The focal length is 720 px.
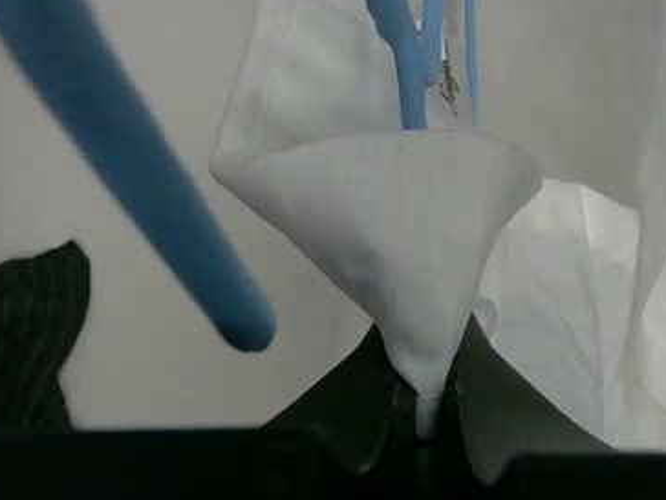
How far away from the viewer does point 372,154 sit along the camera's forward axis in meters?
0.100

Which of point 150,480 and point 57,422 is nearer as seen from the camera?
point 150,480

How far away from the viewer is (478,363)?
10.1 centimetres

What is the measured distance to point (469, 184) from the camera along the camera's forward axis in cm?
9.8

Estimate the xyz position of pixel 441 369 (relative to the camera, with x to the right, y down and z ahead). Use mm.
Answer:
(15, 16, 98)

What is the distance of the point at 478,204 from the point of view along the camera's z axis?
0.322 ft

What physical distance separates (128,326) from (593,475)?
1.487 ft

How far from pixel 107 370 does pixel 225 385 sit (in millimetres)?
76

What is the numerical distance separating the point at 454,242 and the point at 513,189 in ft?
0.049

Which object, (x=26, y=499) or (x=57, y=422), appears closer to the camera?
(x=26, y=499)

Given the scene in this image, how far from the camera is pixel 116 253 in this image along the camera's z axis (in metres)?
0.473

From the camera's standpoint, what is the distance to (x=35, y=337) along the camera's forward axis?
458 mm

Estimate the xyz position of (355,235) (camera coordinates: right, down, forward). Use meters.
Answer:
(0.003, -0.002, 0.097)

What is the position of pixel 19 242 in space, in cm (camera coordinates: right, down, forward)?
(-20.1, -0.5, 48.7)

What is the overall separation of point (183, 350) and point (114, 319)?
50 millimetres

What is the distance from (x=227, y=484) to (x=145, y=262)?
448 mm

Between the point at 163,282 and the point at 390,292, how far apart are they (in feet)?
1.258

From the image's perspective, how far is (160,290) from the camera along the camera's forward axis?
1.521 ft

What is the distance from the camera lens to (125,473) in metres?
0.036

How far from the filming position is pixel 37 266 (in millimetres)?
472
